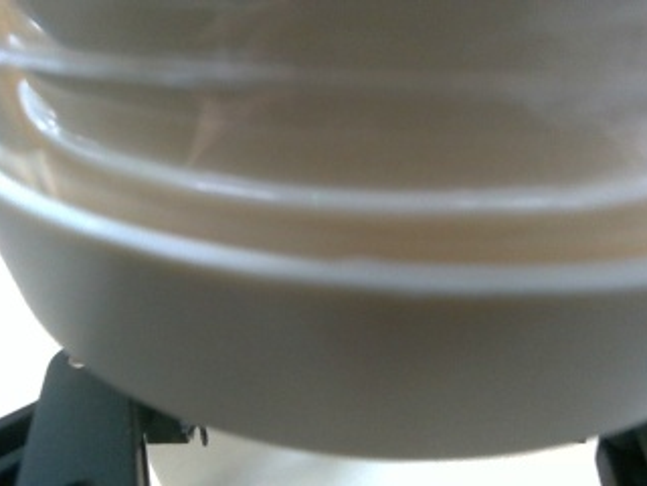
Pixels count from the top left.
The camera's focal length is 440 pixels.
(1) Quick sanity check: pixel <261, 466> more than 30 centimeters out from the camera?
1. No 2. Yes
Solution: 1
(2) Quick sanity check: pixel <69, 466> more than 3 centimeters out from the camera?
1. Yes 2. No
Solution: 1
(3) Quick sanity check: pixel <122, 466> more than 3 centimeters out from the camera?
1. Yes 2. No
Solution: 1
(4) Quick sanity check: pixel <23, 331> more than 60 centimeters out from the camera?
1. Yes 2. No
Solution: 2
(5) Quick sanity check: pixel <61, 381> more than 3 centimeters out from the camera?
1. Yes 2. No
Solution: 1
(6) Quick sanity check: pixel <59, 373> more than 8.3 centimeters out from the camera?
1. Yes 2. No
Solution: 2
